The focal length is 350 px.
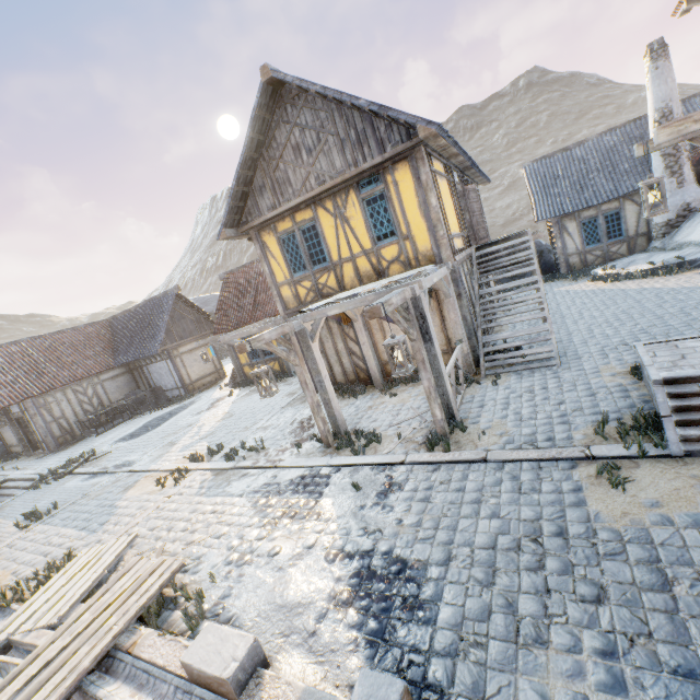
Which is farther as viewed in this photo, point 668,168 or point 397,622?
point 668,168

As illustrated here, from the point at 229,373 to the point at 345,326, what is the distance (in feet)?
49.5

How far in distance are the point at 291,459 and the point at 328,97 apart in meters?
8.89

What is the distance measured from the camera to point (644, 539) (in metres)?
3.62

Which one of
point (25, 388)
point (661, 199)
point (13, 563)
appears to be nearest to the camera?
point (661, 199)

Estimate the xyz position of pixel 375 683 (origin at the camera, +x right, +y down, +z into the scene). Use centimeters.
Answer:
(21, 266, 280)

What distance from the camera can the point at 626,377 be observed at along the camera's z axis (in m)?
6.73

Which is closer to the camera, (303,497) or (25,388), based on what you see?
(303,497)

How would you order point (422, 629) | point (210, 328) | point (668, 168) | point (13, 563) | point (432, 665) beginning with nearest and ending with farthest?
point (432, 665), point (422, 629), point (13, 563), point (668, 168), point (210, 328)

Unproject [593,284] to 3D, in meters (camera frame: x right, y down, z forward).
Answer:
(10.03, -2.68, 14.42)

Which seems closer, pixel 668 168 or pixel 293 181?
pixel 293 181

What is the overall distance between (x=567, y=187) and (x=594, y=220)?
6.81 ft

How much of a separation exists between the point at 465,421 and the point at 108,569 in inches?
276

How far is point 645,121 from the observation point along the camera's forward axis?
16.0 m

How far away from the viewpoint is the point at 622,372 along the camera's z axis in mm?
6965

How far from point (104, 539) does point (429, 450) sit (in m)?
7.00

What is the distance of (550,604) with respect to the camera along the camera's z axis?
332 centimetres

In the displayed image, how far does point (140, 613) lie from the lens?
4.65 m

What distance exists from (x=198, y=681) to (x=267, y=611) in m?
0.92

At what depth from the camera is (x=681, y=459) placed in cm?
443

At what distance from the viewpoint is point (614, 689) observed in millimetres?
2613

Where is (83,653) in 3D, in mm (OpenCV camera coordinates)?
(-3225, 3675, 4238)

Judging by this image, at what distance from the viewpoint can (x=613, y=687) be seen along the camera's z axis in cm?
263
